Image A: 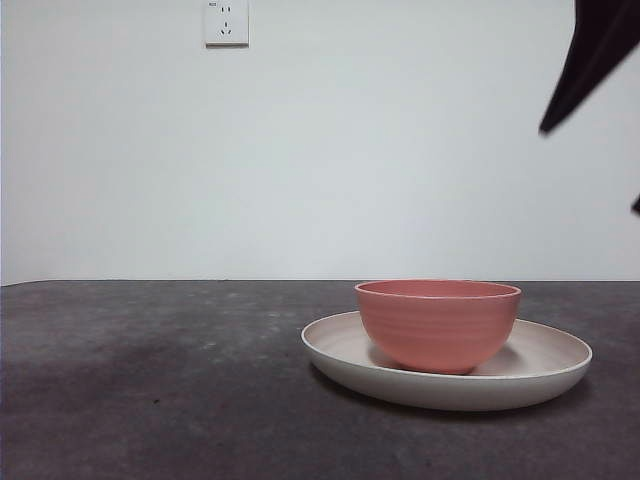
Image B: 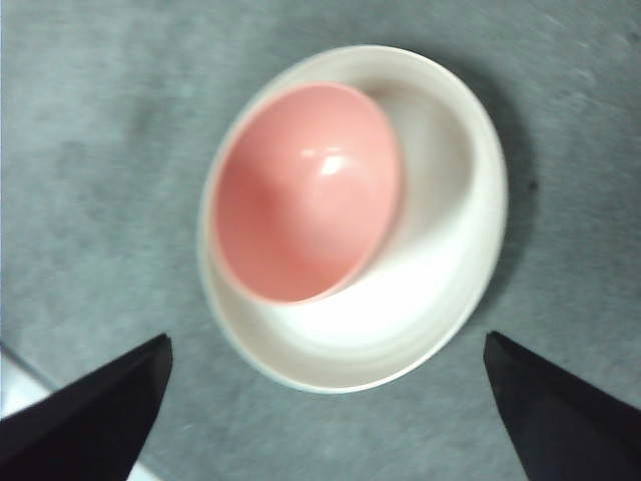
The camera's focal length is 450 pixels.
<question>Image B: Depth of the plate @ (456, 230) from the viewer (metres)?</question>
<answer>0.25</answer>
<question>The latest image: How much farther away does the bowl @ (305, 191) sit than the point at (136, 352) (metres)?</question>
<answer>0.19</answer>
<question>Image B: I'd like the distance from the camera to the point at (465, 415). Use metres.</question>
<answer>0.23</answer>
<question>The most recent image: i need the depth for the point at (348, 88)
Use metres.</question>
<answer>0.23</answer>
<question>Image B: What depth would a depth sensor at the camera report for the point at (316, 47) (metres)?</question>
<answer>0.32</answer>
